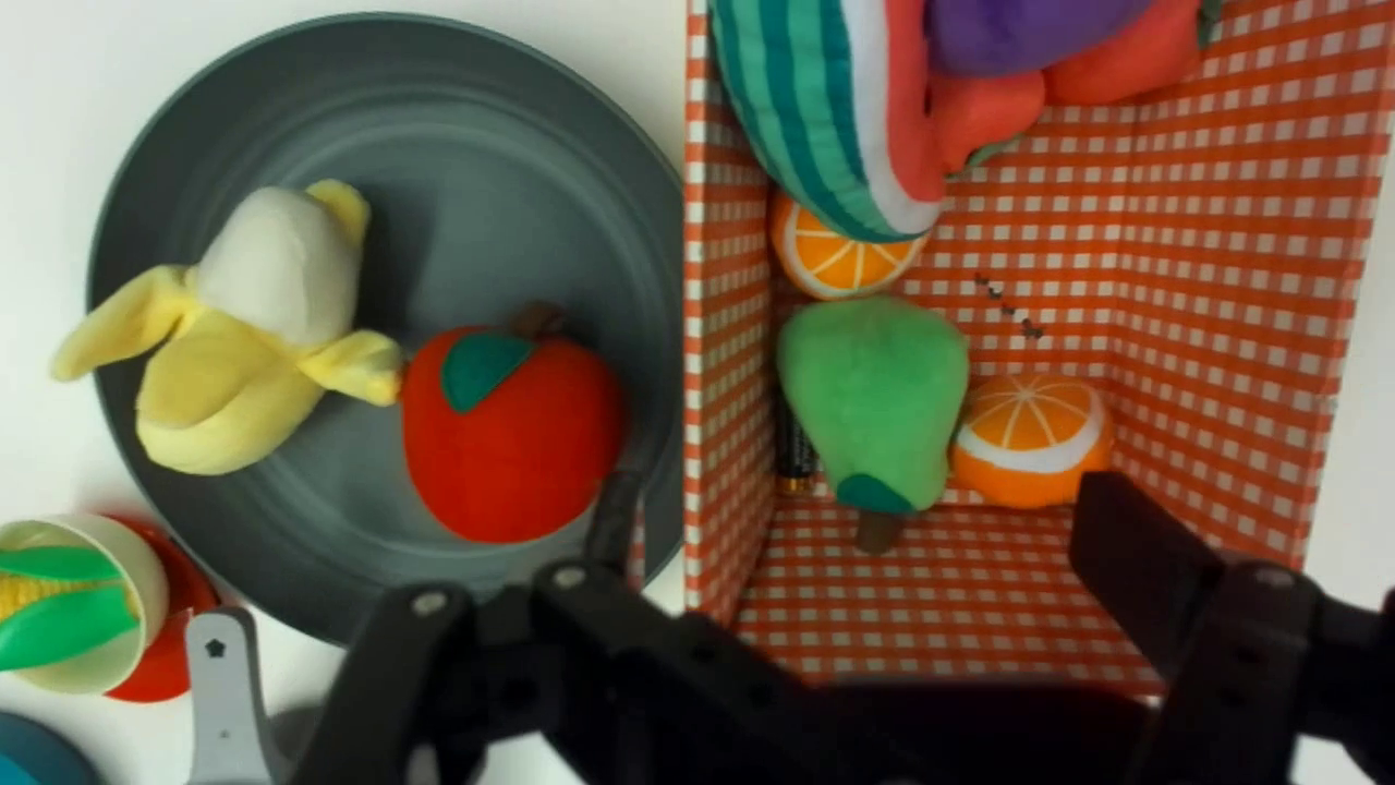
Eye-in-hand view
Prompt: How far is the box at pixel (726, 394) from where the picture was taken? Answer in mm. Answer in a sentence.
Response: From the lens, the box at pixel (726, 394) is about 256 millimeters away.

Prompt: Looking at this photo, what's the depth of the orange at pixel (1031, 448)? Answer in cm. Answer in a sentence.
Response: The range from the camera to the orange at pixel (1031, 448) is 27.6 centimeters.

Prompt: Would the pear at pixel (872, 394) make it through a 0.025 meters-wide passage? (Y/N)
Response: N.

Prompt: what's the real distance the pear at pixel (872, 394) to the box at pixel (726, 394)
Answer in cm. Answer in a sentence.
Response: The real-world distance between the pear at pixel (872, 394) and the box at pixel (726, 394) is approximately 5.0 centimeters.

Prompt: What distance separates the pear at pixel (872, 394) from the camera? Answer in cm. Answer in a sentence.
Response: The pear at pixel (872, 394) lies at roughly 26.7 centimeters from the camera.

